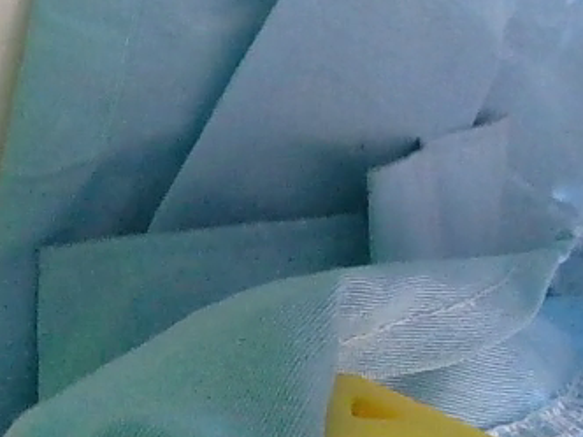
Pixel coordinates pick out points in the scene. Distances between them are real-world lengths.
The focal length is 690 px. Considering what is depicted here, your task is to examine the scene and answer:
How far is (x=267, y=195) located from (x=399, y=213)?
0.134 ft

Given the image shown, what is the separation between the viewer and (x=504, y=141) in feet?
0.843

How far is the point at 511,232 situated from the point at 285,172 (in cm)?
12.0

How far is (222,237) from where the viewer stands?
0.186m

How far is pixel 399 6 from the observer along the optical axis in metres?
0.199

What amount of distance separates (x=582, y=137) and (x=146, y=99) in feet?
0.664

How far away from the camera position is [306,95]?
193mm

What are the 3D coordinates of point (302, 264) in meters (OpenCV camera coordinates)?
(0.003, 0.013, 0.199)

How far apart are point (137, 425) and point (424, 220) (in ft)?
0.521

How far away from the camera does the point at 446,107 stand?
219 millimetres

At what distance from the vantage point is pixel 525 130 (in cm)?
27.8

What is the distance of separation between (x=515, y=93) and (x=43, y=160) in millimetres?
181

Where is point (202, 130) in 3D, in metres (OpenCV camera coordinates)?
(-0.025, -0.025, 0.198)

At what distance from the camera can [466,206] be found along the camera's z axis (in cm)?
23.9

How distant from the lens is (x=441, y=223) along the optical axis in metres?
0.228

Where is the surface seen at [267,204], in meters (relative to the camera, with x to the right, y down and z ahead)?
(-0.007, -0.004, 0.200)

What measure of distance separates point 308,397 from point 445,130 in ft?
0.523

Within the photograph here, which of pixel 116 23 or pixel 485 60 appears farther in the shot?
pixel 485 60

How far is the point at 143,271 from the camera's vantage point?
179 millimetres
